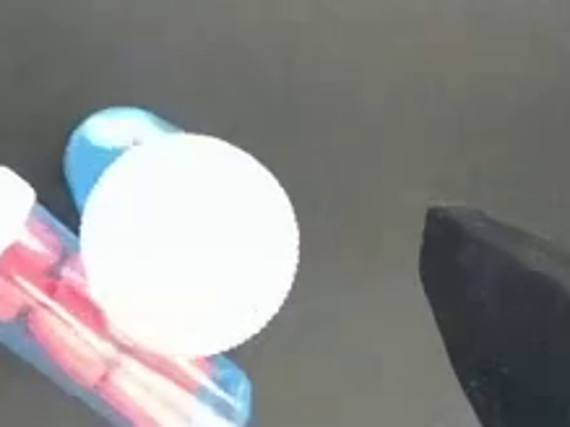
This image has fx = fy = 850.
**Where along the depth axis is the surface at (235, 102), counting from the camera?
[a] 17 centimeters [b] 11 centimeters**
a

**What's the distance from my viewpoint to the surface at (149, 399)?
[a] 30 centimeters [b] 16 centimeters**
b

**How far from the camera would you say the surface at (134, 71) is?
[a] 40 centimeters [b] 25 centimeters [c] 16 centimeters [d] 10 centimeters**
c

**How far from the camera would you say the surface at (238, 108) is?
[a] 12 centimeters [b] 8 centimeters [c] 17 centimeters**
c

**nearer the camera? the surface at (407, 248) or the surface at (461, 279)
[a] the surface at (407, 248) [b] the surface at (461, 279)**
b

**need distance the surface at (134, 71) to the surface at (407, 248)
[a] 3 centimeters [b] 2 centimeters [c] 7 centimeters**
c

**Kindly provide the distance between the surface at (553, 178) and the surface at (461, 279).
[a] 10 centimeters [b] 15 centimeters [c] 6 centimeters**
a

